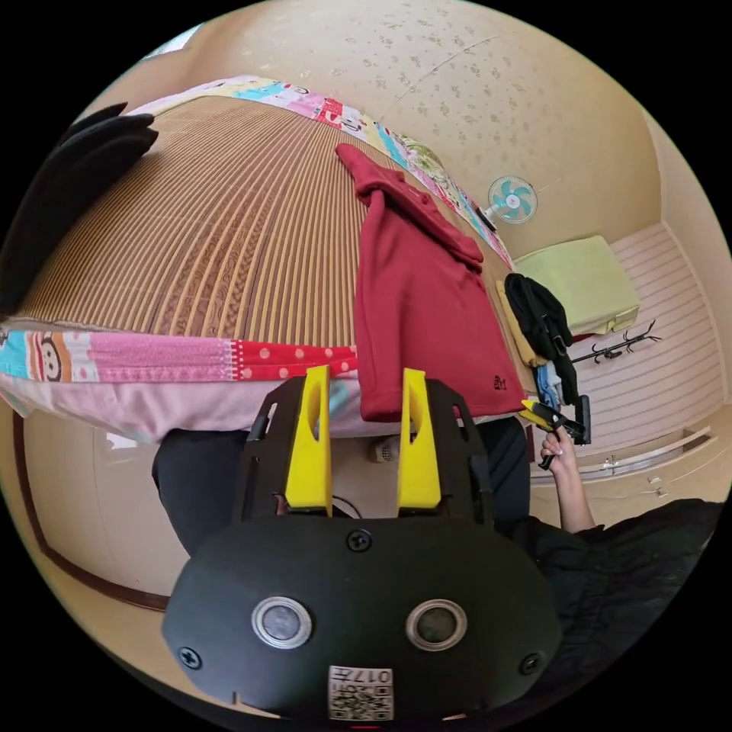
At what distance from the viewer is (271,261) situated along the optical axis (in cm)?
21.3

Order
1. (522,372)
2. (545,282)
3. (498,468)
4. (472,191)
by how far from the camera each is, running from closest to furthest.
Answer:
(498,468) < (522,372) < (472,191) < (545,282)

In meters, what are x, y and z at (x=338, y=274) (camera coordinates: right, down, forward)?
(-0.038, -0.129, 0.263)

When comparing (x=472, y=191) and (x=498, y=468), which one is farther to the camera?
(x=472, y=191)

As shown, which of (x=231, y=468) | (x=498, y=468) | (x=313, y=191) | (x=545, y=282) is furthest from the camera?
(x=545, y=282)

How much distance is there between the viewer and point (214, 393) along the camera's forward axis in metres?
0.160

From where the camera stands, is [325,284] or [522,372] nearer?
[325,284]

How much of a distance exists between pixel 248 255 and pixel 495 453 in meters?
0.722

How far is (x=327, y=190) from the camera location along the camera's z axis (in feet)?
1.033

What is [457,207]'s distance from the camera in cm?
95.5

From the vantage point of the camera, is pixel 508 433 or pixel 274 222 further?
pixel 508 433

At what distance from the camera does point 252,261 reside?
0.200 m

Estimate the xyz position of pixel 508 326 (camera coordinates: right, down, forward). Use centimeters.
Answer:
(56.4, -18.9, 75.1)

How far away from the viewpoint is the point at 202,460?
0.158 m

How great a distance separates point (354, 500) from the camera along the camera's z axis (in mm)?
929

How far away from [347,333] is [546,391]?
1028 millimetres

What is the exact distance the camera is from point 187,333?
14.7 cm

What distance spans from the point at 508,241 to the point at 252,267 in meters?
2.715

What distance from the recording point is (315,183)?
304 mm

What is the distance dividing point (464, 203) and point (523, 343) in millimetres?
1166

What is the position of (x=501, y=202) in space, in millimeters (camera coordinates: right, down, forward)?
(1069, -1374, 1199)

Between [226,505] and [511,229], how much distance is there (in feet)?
9.092

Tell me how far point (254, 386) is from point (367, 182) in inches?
16.86
